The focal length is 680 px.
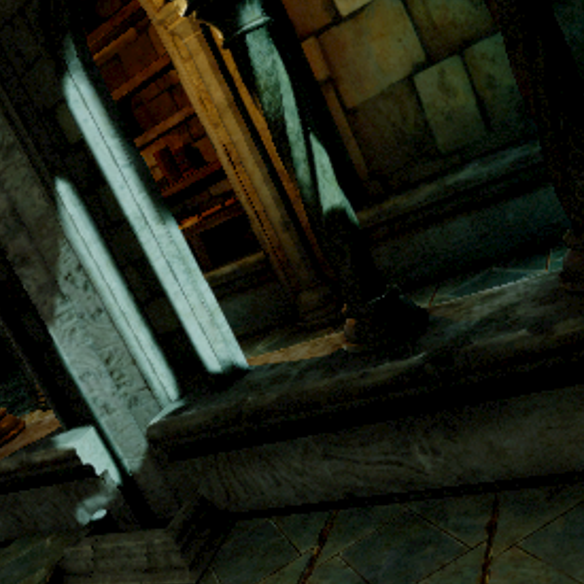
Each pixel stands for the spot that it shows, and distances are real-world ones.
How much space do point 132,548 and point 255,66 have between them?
2.65 meters

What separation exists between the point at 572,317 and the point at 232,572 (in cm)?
198

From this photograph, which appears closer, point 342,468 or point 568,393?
point 568,393

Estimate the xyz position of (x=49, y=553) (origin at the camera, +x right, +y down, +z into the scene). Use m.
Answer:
(-1.59, 1.72, 4.13)

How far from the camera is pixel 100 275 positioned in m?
3.72

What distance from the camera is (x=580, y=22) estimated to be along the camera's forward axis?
601 cm

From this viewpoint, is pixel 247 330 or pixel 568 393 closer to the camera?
pixel 568 393

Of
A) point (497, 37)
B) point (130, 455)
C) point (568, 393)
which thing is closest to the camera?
point (568, 393)

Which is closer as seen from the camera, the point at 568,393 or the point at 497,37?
the point at 568,393

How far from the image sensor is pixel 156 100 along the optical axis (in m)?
7.44

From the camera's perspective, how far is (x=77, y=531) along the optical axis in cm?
427

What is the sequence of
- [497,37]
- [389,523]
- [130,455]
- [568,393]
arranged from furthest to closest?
1. [497,37]
2. [130,455]
3. [389,523]
4. [568,393]

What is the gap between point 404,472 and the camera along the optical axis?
3399 millimetres

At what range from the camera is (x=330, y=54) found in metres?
6.65

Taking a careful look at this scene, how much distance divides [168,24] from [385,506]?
4.54 meters

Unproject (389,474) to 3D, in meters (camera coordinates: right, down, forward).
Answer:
(0.45, 0.91, 3.43)

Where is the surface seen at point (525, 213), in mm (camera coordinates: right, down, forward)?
(1888, -627, 6333)

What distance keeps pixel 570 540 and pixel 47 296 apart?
9.49 ft

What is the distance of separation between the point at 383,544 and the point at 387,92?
4.54m

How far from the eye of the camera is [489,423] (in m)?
3.16

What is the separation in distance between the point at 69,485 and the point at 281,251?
11.0 feet

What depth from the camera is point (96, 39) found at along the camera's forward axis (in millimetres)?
6901

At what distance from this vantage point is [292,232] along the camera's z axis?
656cm
